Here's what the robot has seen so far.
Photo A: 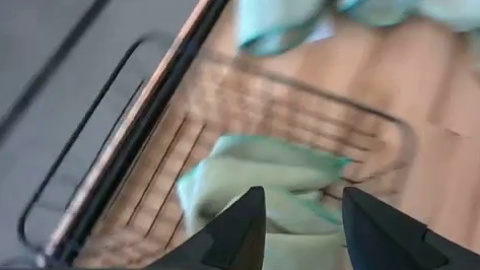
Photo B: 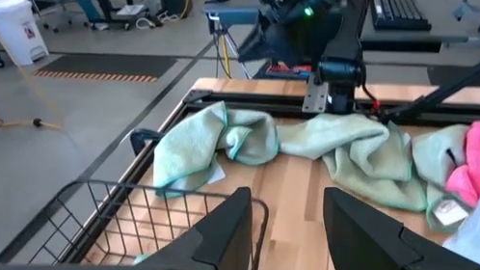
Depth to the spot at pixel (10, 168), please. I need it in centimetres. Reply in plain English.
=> The z-distance from the camera to the spot at pixel (10, 168) is 209.7 cm.
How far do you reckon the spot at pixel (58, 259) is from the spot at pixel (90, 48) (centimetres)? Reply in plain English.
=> Straight-line distance, the spot at pixel (58, 259) to the spot at pixel (90, 48): 381.1 cm.
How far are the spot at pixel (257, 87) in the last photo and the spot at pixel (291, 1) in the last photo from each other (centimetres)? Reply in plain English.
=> A string stretched from the spot at pixel (257, 87) in the last photo to the spot at pixel (291, 1) in the last photo would measure 40.3 cm.
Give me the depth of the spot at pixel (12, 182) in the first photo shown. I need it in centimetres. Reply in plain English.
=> Seen from the camera, the spot at pixel (12, 182) in the first photo shown lies at a depth of 140.9 cm.
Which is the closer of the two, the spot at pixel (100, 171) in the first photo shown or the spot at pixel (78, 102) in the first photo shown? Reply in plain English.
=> Measured from the camera, the closer of the spot at pixel (100, 171) in the first photo shown and the spot at pixel (78, 102) in the first photo shown is the spot at pixel (100, 171) in the first photo shown.
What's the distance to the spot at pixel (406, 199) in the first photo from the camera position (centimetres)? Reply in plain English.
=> In camera coordinates, the spot at pixel (406, 199) in the first photo has a depth of 36.4 cm.
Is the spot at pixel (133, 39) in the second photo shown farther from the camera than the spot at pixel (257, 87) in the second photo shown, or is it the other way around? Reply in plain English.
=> For the spot at pixel (133, 39) in the second photo shown versus the spot at pixel (257, 87) in the second photo shown, the deeper object is the spot at pixel (133, 39) in the second photo shown.
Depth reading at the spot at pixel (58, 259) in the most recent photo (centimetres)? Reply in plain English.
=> The range from the camera to the spot at pixel (58, 259) in the most recent photo is 46.4 cm.
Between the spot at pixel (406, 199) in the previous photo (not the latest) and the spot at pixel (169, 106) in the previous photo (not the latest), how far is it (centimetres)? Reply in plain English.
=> A string stretched from the spot at pixel (169, 106) in the previous photo (not the latest) to the spot at pixel (406, 199) in the previous photo (not the latest) would measure 32.5 cm.
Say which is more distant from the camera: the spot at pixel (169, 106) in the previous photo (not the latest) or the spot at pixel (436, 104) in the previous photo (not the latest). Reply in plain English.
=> From the camera's viewpoint, the farther of the spot at pixel (169, 106) in the previous photo (not the latest) and the spot at pixel (436, 104) in the previous photo (not the latest) is the spot at pixel (169, 106) in the previous photo (not the latest).
